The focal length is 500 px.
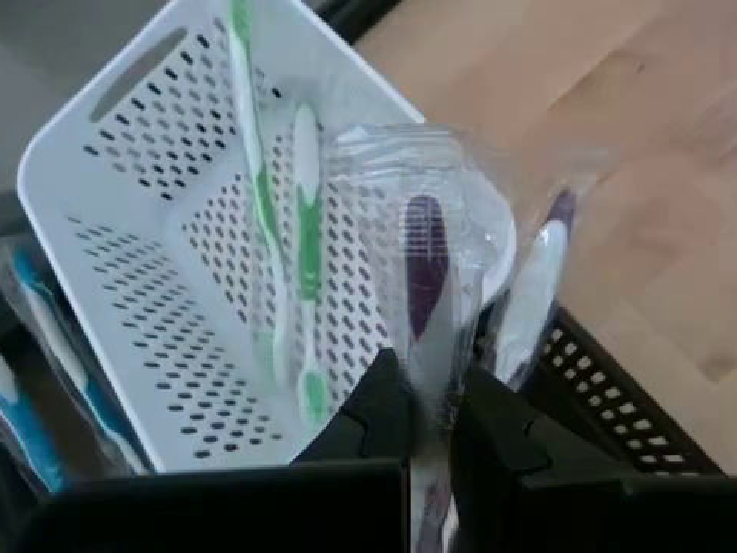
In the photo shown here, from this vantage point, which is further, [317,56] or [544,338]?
[317,56]

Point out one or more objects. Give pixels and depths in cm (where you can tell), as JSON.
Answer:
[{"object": "white basket", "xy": [191, 200], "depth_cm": 29.7}, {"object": "purple toothbrush", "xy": [424, 269]}]

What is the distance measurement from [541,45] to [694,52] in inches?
2.78

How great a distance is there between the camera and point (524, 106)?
25.0 cm

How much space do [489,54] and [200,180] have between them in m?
0.177

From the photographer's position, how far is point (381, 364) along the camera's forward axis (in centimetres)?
9.5

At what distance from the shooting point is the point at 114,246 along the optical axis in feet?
0.819

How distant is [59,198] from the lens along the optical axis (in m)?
0.236

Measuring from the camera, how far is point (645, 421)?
6.47 inches

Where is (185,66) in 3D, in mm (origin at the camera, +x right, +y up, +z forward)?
(-88, 101, 241)

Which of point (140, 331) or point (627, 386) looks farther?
point (140, 331)

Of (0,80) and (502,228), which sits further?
(0,80)

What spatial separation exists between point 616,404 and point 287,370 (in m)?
0.147

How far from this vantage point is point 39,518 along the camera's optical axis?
0.037 metres

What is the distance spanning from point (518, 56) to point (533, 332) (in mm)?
163

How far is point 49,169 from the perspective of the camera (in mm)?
234

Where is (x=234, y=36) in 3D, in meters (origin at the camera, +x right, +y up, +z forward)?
(-0.058, 0.104, 0.215)

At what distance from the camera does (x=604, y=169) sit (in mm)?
230
